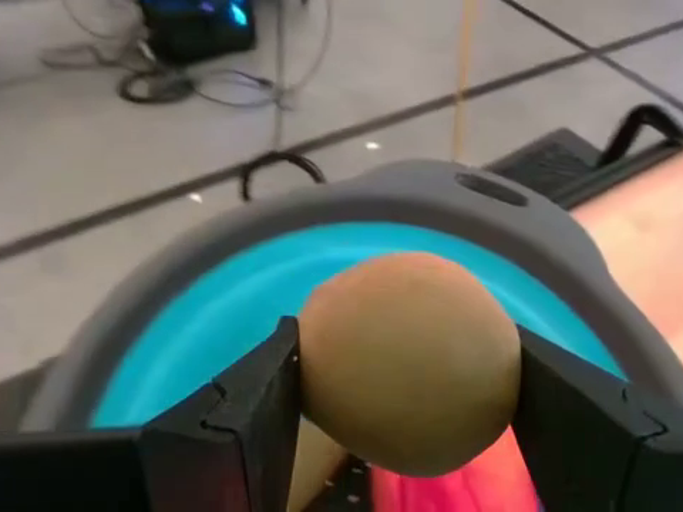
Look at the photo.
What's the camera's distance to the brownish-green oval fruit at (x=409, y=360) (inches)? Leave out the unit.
3.4

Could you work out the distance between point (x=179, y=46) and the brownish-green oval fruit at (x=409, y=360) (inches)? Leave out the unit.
94.0

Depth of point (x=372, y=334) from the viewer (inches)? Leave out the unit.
3.5

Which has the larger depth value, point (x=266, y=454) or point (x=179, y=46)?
point (x=179, y=46)

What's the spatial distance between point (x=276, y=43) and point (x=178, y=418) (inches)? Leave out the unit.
100.9

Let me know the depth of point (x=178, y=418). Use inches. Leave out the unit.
2.5

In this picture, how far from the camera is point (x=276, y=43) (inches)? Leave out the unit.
92.8

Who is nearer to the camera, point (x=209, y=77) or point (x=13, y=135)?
point (x=13, y=135)

